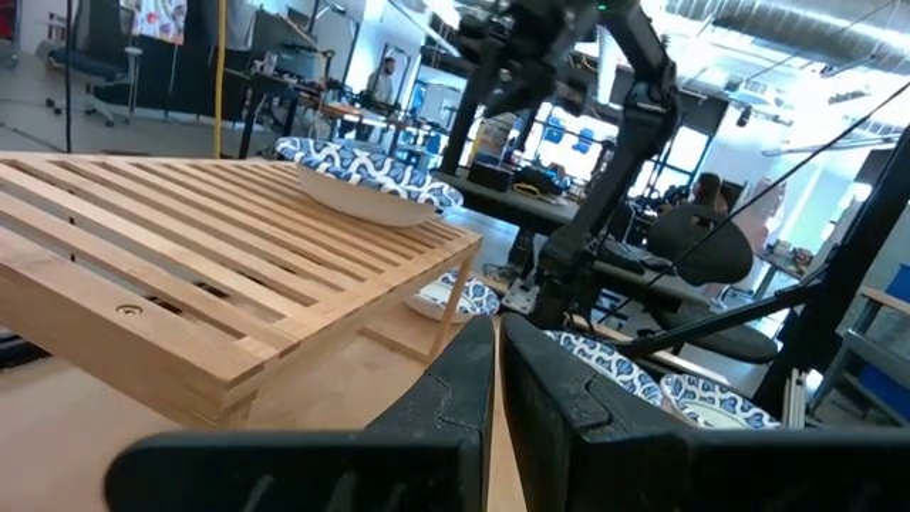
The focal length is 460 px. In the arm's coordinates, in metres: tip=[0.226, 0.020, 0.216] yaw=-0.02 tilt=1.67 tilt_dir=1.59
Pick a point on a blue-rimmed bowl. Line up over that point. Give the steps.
Blue-rimmed bowl: at (395, 196)
Spot straight below the gripper: below the image
Gap right in the image ≈ -0.064 m
Gap up in the image ≈ 0.290 m
Image right, in the arm's axes = (cos(yaw), sin(yaw)) = (cos(-0.02), sin(-0.02)) = (1.000, -0.020)
Image up, in the arm's axes = (-sin(yaw), cos(yaw)) = (0.020, 1.000)
Move = gap right × image right + gap up × image up = -0.064 × (1.000, -0.020) + 0.290 × (0.020, 1.000) = (-0.058, 0.291) m
Target = tip + move = (0.226, 0.020) + (-0.058, 0.291) = (0.168, 0.311) m
Length of the move = √((-0.058)² + 0.291²) = 0.297 m
Lined up already (within 0.02 m)? 0.297 ≥ 0.02, so no
